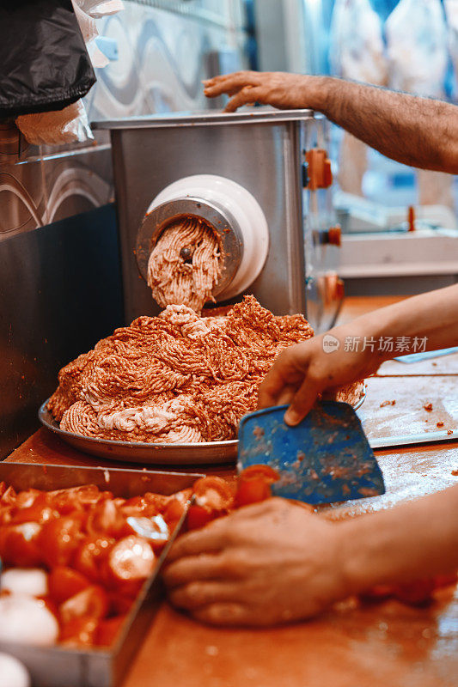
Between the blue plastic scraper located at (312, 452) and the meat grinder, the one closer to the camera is the blue plastic scraper.
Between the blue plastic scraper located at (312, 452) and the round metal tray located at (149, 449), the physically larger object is the round metal tray.
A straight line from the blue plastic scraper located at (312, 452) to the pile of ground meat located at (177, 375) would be 1 foot long.
